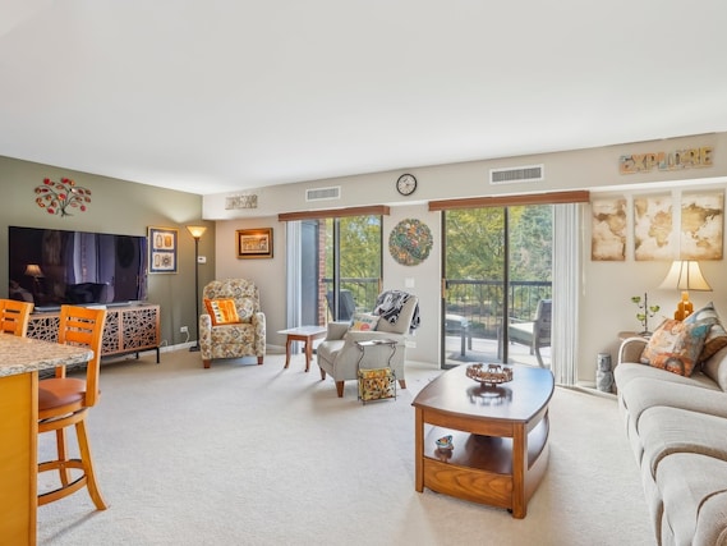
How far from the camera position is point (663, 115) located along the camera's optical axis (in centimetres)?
312

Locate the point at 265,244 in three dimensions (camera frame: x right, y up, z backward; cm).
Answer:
(-143, 41, -621)

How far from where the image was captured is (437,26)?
6.69 ft

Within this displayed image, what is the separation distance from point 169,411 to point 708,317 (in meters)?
4.17

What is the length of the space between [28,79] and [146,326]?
3.21 m

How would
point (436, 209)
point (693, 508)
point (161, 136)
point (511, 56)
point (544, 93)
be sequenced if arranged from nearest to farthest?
point (693, 508), point (511, 56), point (544, 93), point (161, 136), point (436, 209)

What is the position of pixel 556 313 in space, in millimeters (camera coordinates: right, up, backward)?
(1978, -417, -4260)

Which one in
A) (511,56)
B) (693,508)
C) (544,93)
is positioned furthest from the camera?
(544,93)

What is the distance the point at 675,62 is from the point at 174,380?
491cm

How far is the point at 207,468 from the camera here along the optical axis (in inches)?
100

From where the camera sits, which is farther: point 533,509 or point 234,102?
point 234,102

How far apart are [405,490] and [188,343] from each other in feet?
16.3

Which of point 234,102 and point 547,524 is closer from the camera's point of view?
point 547,524

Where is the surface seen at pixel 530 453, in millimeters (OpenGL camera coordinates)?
(919, -987, -2287)

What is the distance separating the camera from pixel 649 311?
3887 millimetres

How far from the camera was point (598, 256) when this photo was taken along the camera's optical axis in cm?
408

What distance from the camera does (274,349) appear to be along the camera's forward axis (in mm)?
6136

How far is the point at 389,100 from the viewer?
2919mm

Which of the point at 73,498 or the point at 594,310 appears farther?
the point at 594,310

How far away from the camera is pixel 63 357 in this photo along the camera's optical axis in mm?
1617

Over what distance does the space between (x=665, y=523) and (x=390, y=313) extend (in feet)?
9.65

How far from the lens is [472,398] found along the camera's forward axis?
236 cm

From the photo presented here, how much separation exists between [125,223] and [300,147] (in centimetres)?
293
